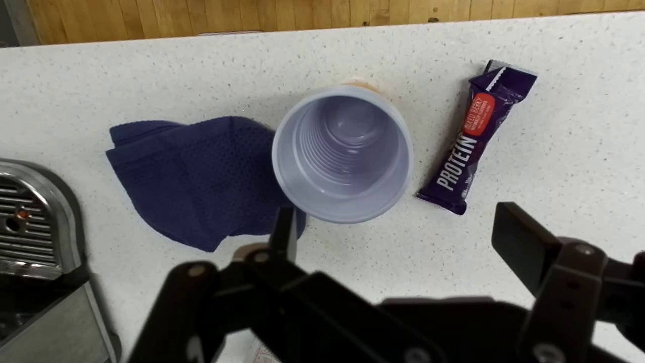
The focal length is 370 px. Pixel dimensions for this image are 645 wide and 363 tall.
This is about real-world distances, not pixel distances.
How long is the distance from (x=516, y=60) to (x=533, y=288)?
0.257m

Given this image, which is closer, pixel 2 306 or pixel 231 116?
pixel 231 116

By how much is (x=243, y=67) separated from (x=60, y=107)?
21.8 centimetres

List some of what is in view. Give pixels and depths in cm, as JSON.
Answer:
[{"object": "snack bar", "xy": [468, 145], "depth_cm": 32.9}, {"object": "top cup", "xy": [347, 145], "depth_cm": 35.5}]

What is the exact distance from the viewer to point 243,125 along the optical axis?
1.188 feet

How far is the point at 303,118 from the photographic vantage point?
27.8 cm

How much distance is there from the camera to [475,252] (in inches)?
15.85

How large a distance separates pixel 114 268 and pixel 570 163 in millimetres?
546

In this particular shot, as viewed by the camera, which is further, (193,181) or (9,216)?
(9,216)

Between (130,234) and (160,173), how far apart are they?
148 millimetres

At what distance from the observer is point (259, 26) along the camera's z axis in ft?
3.956

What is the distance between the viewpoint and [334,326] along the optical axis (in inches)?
3.19

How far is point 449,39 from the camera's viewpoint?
32.5 cm

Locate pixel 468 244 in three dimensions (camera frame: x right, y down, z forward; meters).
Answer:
(0.155, 0.068, 0.400)

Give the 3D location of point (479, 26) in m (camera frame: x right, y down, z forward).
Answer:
(0.132, -0.133, 0.316)

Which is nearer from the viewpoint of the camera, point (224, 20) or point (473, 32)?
point (473, 32)

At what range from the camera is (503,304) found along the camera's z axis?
0.318 feet

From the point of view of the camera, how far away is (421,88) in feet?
1.131
